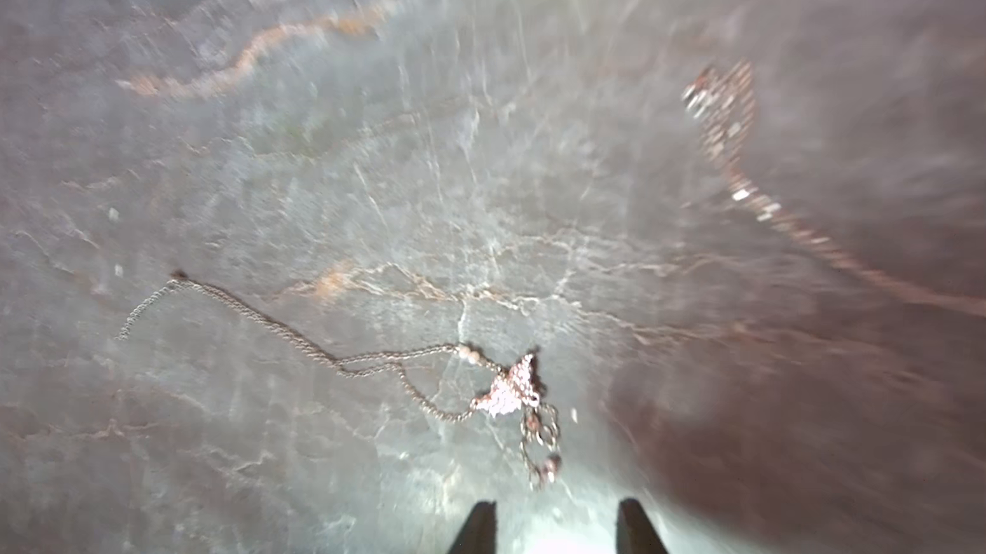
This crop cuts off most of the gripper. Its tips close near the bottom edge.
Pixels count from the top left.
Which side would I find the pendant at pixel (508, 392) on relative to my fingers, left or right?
left

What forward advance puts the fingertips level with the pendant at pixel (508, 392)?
approximately 4.9 cm

